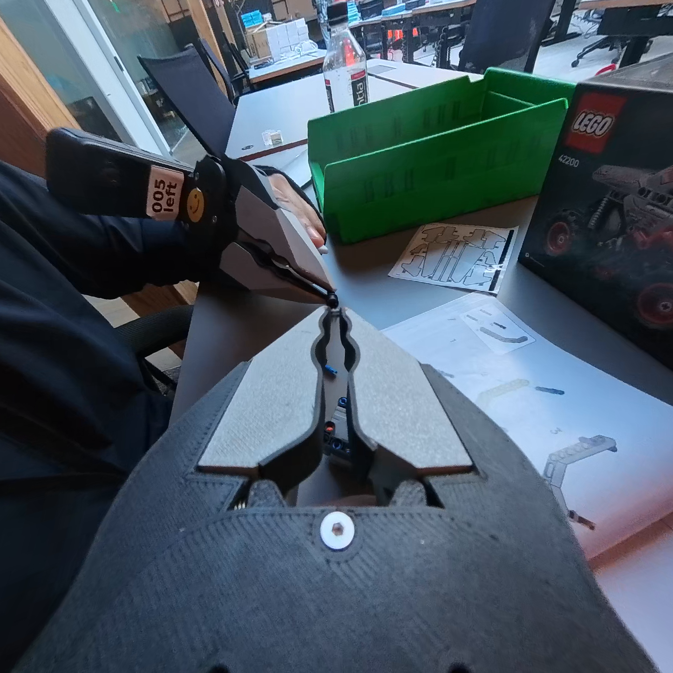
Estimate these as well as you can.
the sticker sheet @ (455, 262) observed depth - 30.9 cm
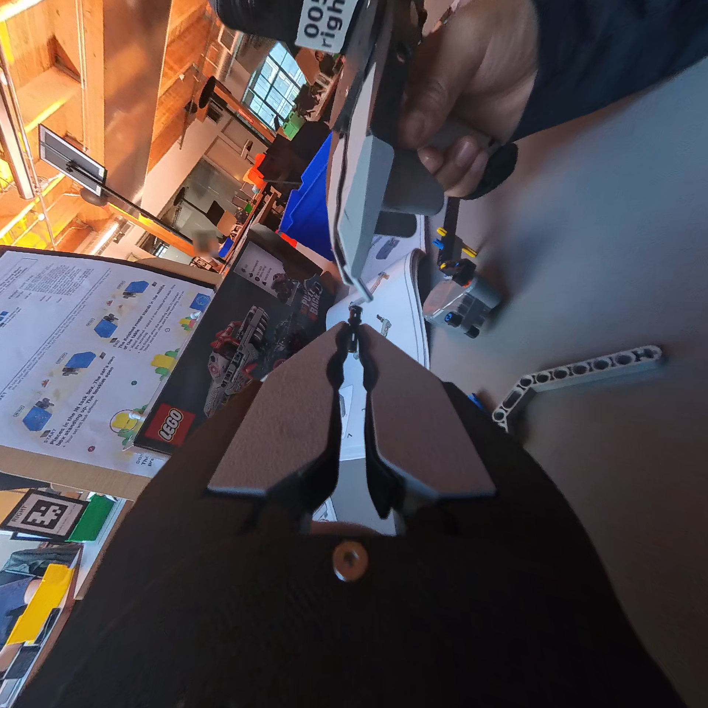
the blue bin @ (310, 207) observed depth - 45.4 cm
